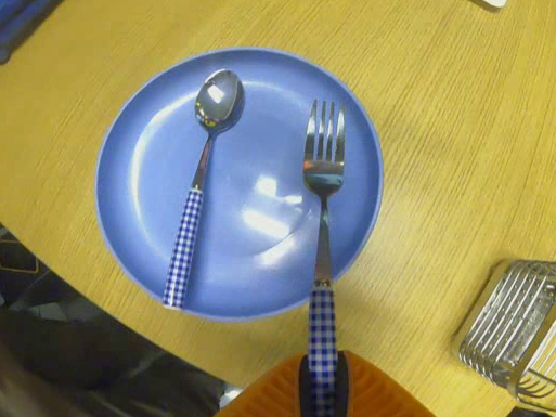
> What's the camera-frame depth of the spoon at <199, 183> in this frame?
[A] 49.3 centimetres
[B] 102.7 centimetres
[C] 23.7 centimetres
C
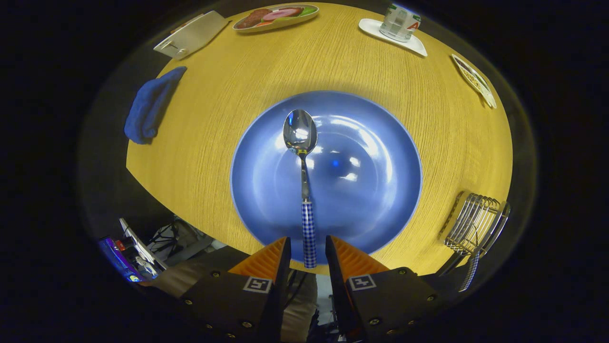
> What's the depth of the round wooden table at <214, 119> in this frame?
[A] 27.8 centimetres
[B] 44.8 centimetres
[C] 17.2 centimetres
C
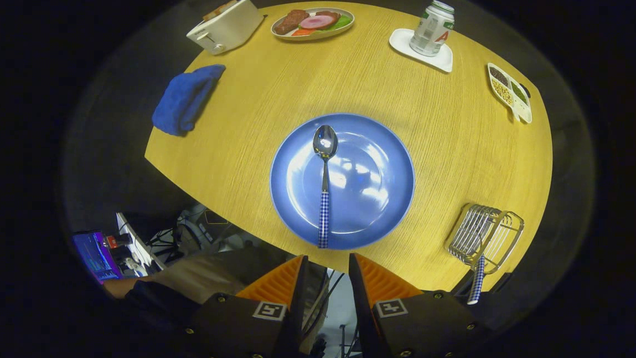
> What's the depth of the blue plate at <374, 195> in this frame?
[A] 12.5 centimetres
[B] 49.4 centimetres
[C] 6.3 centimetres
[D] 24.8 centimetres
D
